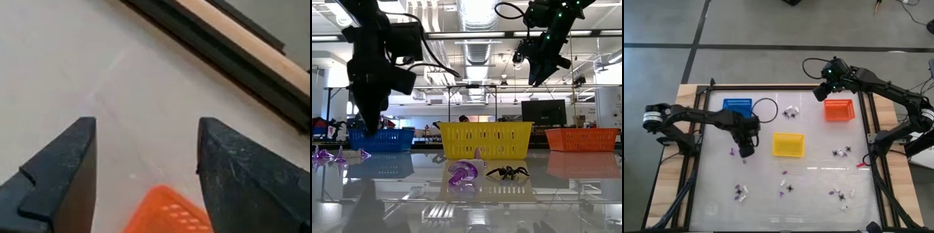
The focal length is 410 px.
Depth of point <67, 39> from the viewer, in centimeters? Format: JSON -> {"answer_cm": 30.6}
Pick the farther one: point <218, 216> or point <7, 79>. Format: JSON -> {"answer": "point <7, 79>"}
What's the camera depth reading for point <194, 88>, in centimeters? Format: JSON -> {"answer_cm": 31.5}
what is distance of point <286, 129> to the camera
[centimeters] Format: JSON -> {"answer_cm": 32.1}
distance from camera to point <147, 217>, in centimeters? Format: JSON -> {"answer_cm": 28.6}
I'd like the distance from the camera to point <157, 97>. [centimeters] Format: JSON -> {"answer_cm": 31.0}
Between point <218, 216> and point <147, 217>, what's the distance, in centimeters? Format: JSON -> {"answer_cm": 19.6}
